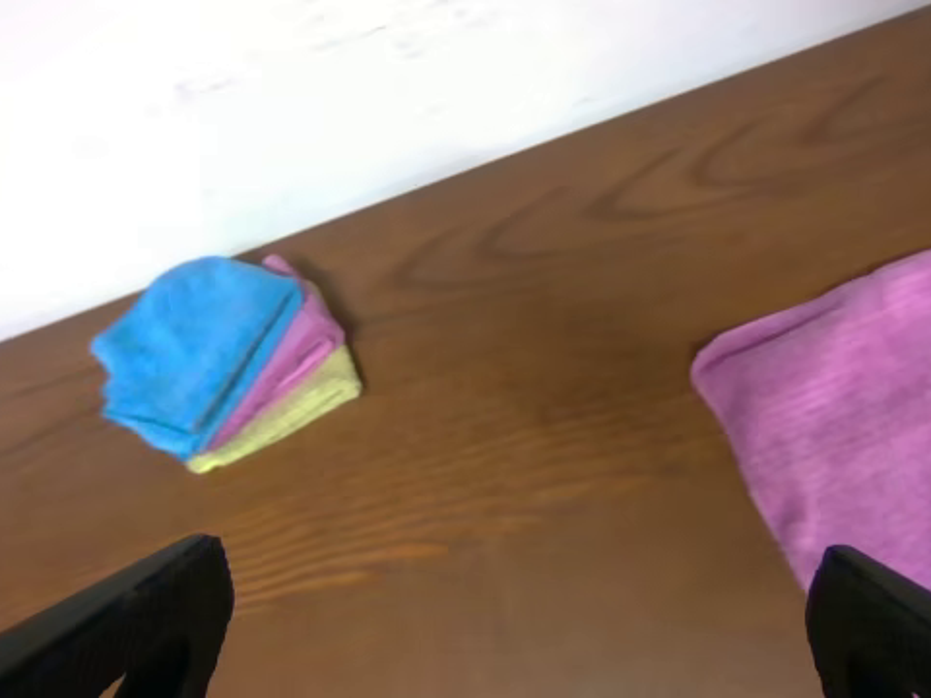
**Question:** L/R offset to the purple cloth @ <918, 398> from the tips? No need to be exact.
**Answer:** 28 centimeters to the right

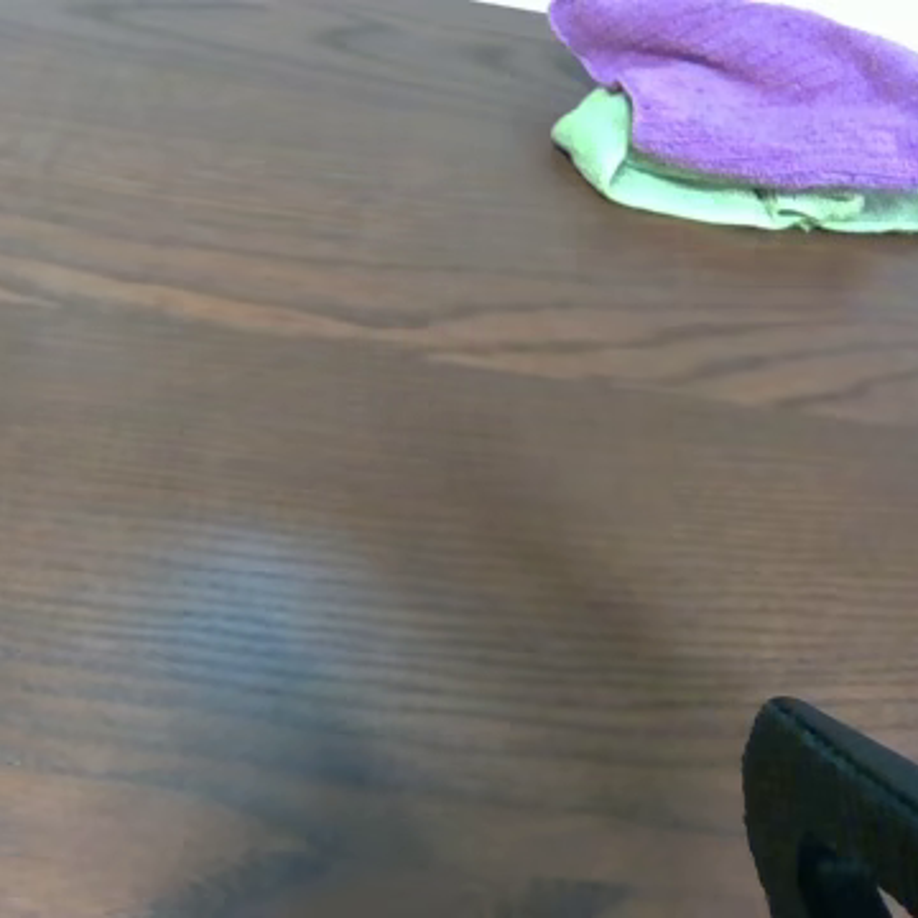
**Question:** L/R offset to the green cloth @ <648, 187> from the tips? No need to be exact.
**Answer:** 15 centimeters to the right

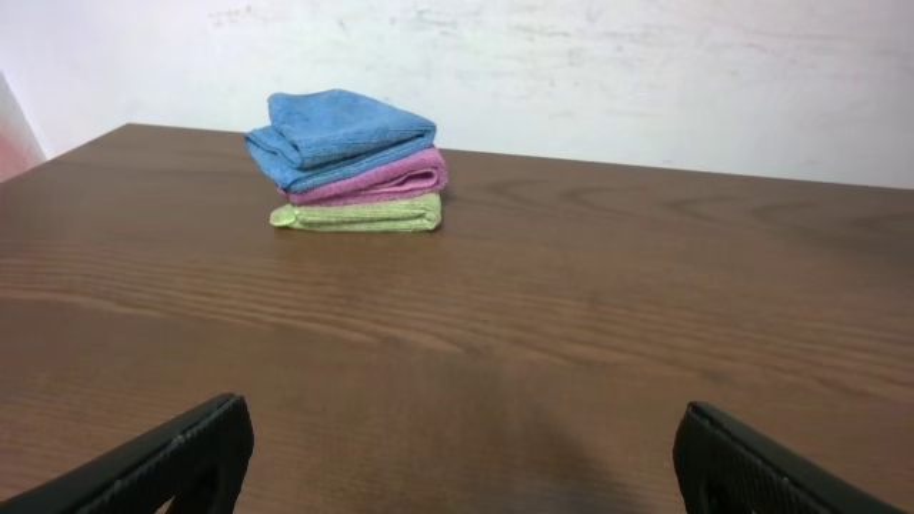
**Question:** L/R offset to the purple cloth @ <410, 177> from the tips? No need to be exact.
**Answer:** 5 centimeters to the left

